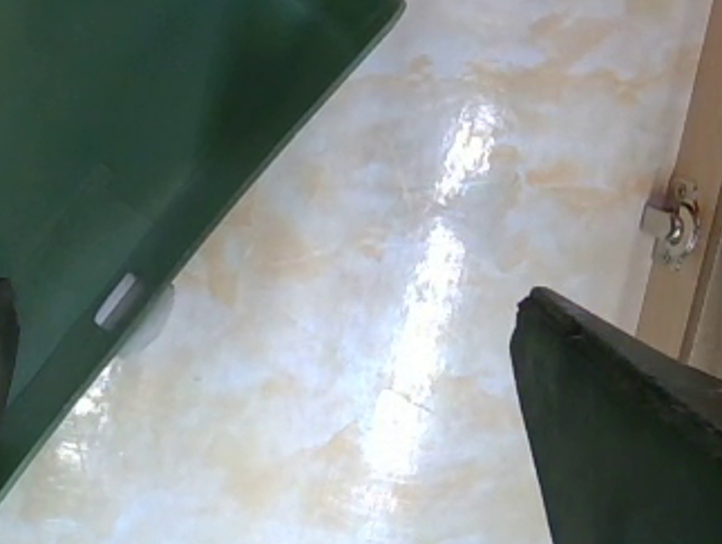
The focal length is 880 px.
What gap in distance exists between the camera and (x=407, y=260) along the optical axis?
0.258 meters

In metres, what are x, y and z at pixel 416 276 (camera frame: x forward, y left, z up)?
(0.260, -0.016, -0.001)

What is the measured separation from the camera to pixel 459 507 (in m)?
0.285

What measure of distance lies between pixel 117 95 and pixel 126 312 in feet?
0.199

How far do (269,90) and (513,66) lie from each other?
71mm

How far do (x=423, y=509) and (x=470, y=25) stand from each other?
0.147 meters

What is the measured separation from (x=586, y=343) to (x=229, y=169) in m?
0.116

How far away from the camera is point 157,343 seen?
0.808 ft

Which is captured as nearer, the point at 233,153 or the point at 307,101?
the point at 307,101

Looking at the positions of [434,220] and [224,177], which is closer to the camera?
[224,177]

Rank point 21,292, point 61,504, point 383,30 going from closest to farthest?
point 383,30 < point 21,292 < point 61,504

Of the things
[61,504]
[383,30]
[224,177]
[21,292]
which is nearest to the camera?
[383,30]

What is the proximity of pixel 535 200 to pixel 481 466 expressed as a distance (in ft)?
0.278

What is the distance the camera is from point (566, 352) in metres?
0.128

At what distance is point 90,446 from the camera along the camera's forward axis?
25.0 cm

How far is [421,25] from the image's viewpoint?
0.240 m

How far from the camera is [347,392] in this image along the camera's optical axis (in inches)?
10.43

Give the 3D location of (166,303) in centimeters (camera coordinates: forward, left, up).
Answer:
(24.3, 5.5, -0.9)

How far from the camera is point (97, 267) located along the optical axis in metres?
0.234

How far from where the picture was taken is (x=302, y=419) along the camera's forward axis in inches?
10.39

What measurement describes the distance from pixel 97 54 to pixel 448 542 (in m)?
0.184

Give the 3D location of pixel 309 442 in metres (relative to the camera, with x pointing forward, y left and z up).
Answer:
(0.266, 0.016, -0.050)
